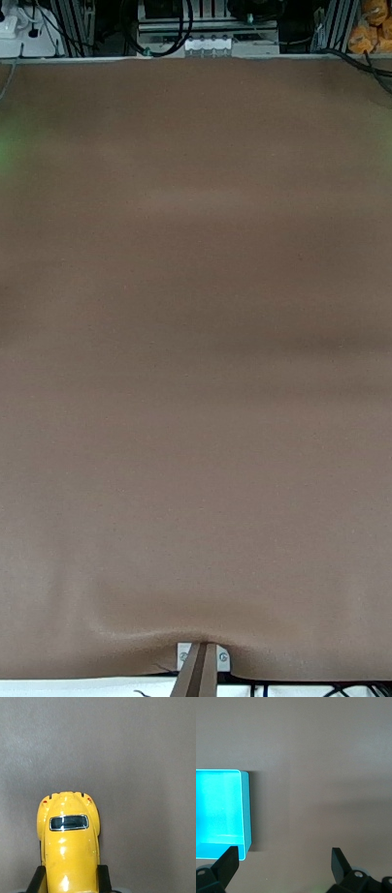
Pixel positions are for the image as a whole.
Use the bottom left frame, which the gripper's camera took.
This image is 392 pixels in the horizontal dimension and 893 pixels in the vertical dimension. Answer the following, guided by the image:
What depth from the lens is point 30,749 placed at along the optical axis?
0.180m

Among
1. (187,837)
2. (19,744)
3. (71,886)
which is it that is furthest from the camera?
(187,837)

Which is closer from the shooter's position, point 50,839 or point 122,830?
point 50,839

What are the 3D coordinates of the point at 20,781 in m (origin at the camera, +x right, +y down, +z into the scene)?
(-0.062, -0.011, 0.179)

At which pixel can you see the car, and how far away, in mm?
[69,858], 147 mm

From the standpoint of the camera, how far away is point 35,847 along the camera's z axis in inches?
7.16

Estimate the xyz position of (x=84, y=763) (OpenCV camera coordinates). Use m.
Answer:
(-0.011, -0.026, 0.186)

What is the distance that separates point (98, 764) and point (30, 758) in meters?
0.056

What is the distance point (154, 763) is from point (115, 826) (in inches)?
2.51

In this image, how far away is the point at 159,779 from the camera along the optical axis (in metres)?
0.196

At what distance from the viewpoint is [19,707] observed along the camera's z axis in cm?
17.8

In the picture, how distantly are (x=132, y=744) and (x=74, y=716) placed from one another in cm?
5.3

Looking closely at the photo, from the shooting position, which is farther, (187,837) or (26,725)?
(187,837)

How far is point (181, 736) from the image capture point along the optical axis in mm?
198

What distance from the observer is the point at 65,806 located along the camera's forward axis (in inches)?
6.24

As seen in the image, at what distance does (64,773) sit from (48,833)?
0.182 feet

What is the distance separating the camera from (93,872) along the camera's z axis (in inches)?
5.96

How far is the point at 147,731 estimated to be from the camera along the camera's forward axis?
194 mm
